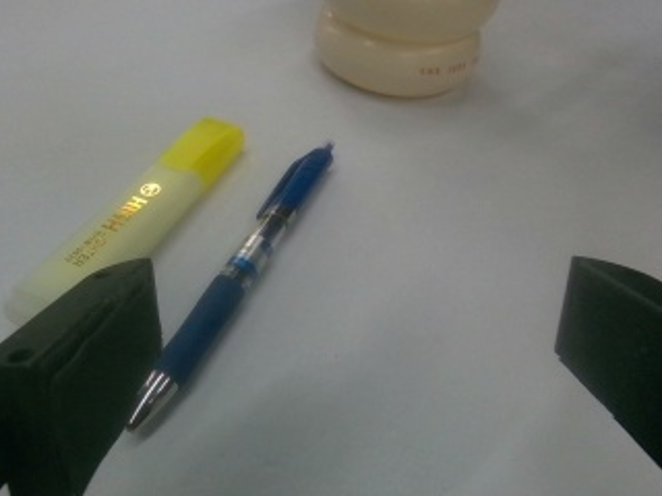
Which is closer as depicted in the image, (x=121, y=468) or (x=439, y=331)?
(x=121, y=468)

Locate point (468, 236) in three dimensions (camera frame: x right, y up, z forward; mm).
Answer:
(59, 5, 195)

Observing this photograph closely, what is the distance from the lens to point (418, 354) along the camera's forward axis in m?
0.154

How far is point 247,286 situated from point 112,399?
0.298 ft

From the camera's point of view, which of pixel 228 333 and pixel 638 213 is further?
pixel 638 213

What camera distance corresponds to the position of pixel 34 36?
273mm

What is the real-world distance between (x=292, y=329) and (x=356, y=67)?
6.54 inches

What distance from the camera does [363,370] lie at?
14.7cm

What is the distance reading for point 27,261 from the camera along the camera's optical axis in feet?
0.526

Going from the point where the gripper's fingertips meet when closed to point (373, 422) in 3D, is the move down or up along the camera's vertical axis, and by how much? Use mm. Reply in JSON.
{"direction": "down", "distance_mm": 45}

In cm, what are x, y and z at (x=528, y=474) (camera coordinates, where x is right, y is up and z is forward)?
(5.7, -6.6, 13.1)

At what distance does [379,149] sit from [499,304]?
0.327 ft

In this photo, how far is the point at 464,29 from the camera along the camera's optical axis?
241 mm

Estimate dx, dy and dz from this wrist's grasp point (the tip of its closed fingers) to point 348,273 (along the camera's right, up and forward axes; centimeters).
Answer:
(0.1, -0.2, 5.9)

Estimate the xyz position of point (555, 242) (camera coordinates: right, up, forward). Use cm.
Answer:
(9.7, 0.2, 19.8)

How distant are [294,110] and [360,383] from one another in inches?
6.25

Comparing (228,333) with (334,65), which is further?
(334,65)

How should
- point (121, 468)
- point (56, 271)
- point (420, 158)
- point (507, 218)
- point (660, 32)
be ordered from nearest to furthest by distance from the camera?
1. point (121, 468)
2. point (56, 271)
3. point (507, 218)
4. point (420, 158)
5. point (660, 32)

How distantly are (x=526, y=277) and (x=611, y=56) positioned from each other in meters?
0.256

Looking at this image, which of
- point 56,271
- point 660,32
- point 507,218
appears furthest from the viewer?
point 660,32

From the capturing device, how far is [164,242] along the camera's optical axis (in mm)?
173

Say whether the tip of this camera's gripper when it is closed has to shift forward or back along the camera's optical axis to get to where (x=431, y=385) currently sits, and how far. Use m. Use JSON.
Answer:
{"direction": "forward", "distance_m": 0.033}

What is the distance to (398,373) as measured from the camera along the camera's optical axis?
0.485 feet

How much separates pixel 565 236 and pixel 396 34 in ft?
0.433

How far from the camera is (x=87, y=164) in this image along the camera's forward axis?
0.199 m

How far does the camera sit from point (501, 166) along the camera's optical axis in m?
0.232

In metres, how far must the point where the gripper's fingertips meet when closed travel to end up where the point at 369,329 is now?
0.049
